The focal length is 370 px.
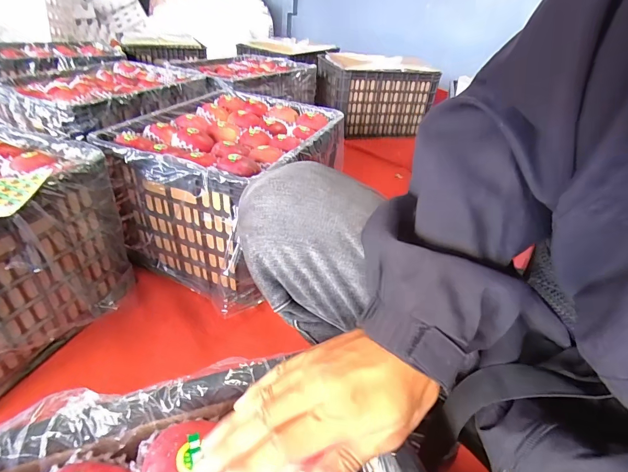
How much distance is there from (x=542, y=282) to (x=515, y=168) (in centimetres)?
12.6

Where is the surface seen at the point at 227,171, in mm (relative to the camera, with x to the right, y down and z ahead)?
(-148, -111, 630)

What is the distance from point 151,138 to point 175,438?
26.58 inches

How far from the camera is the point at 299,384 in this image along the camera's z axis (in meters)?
0.24

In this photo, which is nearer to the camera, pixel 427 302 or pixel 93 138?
pixel 427 302

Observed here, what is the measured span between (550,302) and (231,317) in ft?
1.84

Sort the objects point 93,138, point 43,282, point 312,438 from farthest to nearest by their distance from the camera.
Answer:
point 93,138 > point 43,282 > point 312,438

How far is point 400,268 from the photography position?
0.806 ft

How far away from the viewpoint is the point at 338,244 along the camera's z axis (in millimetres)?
306

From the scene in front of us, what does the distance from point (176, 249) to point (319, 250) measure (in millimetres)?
573

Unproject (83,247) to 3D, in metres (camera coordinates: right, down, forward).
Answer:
(-0.408, 0.020, 0.649)

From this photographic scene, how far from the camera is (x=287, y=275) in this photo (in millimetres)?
320

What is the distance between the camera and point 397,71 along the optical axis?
1.66 meters

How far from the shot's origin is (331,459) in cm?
22.6

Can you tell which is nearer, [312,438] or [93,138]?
[312,438]

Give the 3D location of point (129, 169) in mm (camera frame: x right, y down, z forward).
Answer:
(-351, -126, 697)

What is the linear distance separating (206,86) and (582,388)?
1231mm

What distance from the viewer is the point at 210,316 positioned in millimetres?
742

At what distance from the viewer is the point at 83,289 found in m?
0.68

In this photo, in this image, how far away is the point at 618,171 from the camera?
18.1cm

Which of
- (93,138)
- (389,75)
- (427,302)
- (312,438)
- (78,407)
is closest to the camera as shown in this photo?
(312,438)

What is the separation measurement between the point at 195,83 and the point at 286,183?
1.02 m

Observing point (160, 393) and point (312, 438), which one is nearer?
point (312, 438)
